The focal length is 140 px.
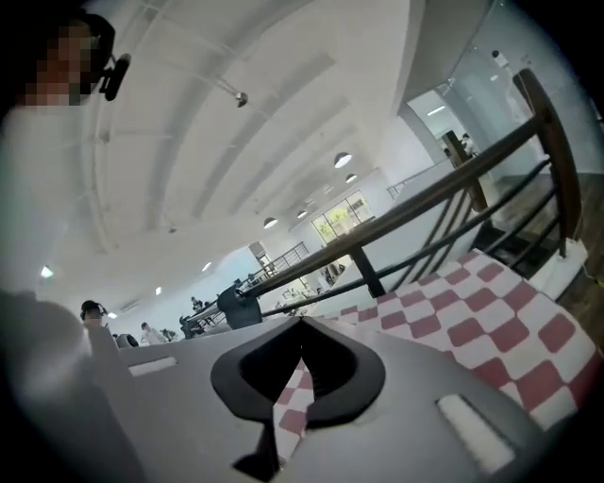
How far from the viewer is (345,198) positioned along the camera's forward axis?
18.174 feet

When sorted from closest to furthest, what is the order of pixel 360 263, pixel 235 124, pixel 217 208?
pixel 360 263
pixel 235 124
pixel 217 208

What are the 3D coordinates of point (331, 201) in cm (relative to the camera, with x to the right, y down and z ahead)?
(123.4, -178.1, 585.1)

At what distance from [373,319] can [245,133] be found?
356.7 centimetres

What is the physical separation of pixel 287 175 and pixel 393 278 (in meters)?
4.30

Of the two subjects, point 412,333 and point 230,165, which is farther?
point 230,165

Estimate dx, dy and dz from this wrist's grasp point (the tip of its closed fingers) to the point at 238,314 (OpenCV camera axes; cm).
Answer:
(-43.3, 43.6, 76.2)

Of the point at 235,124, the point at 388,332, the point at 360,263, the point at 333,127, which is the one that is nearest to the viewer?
the point at 388,332

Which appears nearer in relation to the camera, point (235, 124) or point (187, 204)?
point (235, 124)

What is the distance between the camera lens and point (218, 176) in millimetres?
3038

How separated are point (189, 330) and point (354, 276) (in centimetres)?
312.4

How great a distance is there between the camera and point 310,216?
6184mm

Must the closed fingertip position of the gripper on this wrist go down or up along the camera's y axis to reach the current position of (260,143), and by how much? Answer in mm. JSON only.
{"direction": "up", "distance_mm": 2407}

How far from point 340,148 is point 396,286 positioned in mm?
4533

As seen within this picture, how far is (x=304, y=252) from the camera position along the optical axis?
20.064ft

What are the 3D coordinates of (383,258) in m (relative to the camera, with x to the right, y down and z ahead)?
(1.098, 0.213, 1.778)

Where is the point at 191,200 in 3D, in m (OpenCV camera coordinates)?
(-2.839, -1.093, 3.011)

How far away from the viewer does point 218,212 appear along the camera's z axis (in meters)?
4.12

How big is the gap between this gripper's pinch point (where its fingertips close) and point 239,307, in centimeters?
93.7

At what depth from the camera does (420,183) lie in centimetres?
145.5

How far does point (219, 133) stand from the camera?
208.0 centimetres

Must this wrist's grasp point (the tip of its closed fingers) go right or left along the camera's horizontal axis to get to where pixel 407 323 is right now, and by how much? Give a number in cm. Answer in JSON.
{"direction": "right", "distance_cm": 32.4}

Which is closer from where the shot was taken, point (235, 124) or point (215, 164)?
point (235, 124)

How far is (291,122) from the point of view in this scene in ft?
8.88

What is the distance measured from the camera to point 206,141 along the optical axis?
202.7cm

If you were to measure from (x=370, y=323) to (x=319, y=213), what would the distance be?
228.85 inches

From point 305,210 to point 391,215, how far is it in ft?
18.77
